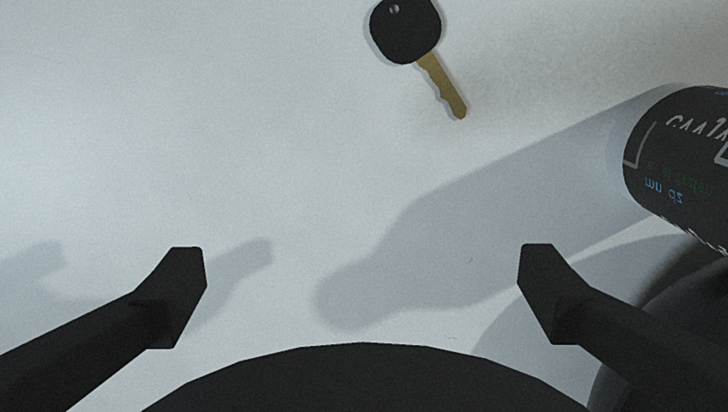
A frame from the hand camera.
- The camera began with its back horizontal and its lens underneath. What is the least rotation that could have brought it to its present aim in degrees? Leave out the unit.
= 19
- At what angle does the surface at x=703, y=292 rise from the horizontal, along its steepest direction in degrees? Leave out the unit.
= 82
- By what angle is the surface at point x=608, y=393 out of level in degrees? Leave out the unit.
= 82
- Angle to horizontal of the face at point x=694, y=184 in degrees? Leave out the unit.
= 90
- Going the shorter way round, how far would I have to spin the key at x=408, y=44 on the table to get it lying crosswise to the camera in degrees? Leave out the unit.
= 55
